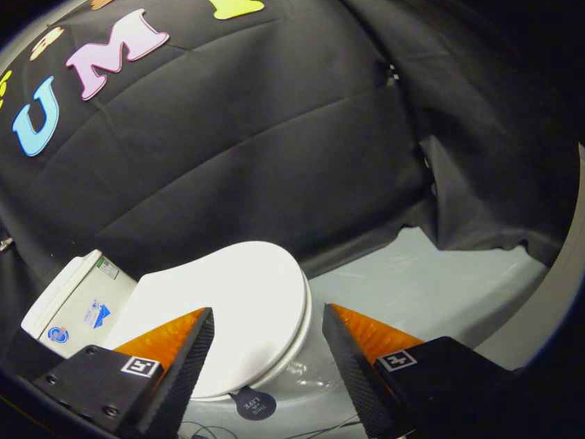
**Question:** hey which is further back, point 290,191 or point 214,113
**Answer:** point 290,191

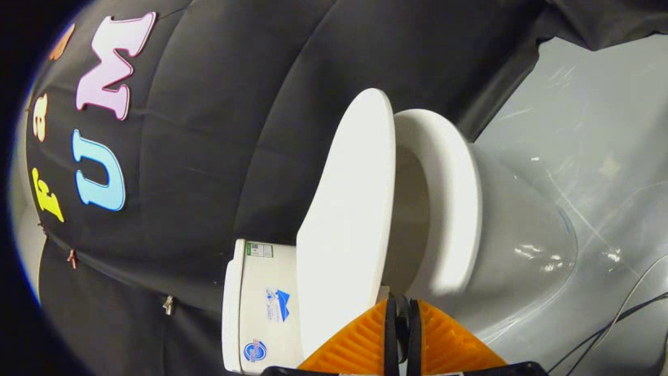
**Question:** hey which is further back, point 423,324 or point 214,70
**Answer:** point 214,70

